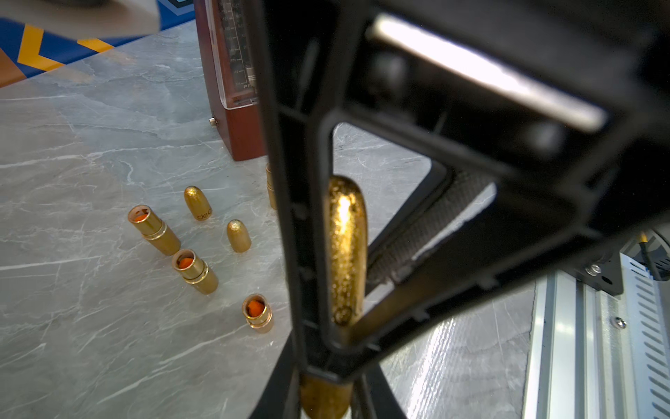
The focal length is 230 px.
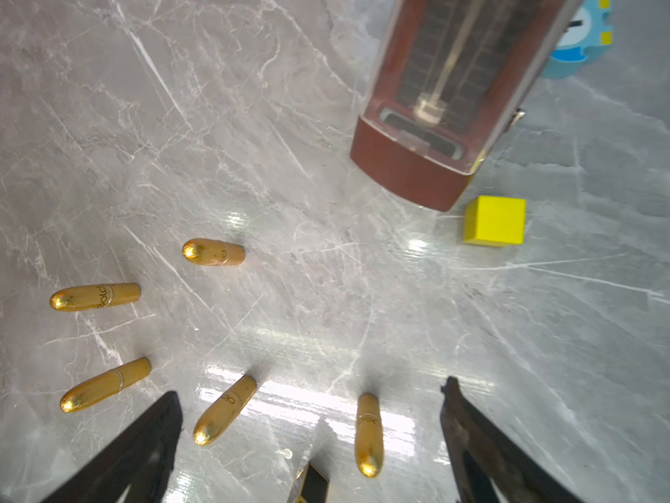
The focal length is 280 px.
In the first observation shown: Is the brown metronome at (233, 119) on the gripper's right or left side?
Left
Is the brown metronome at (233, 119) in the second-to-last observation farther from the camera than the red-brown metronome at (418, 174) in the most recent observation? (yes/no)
Yes
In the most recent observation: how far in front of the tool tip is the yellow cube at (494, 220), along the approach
4.7 inches
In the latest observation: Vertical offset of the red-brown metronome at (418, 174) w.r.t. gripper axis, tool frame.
Up: 1.7 inches
